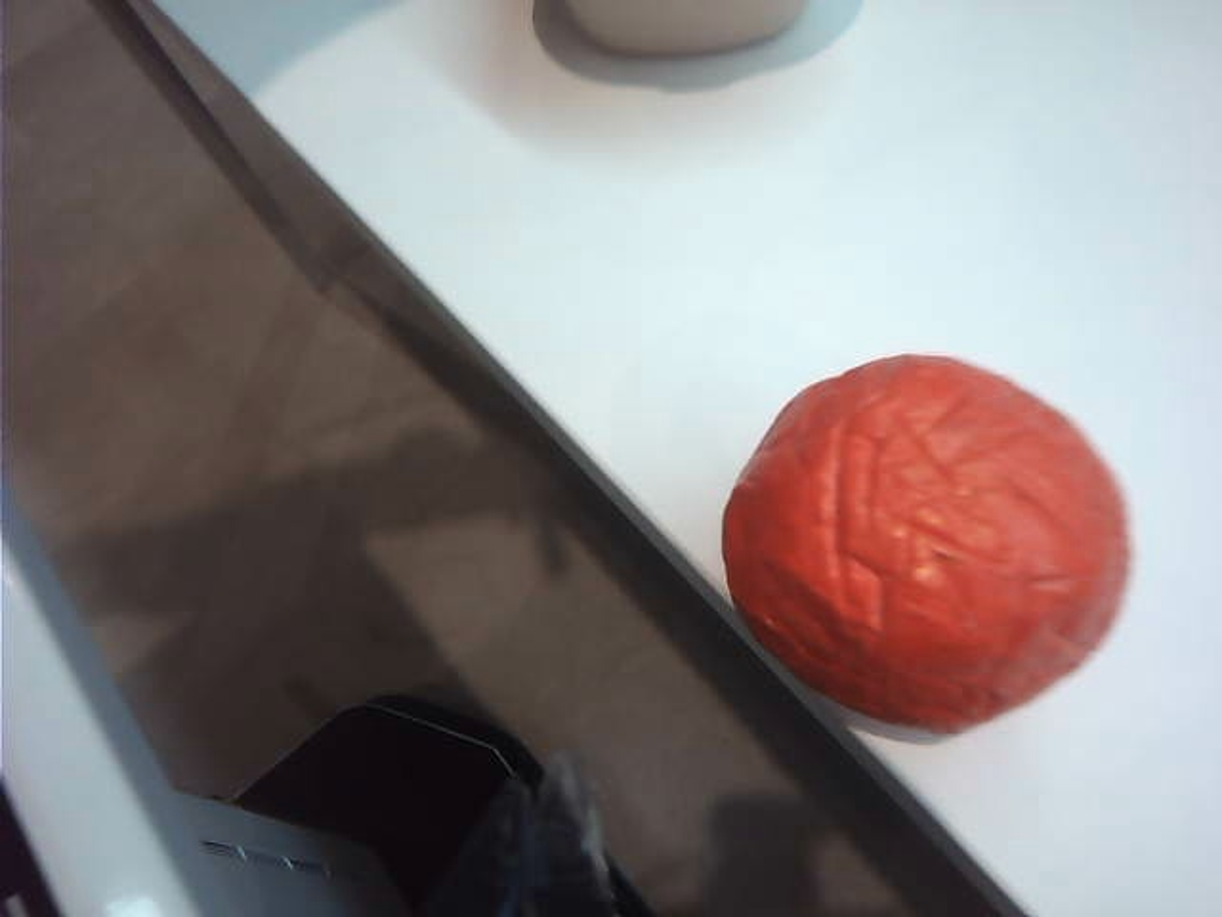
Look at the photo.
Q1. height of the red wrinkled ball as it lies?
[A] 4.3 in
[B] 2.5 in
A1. [B]

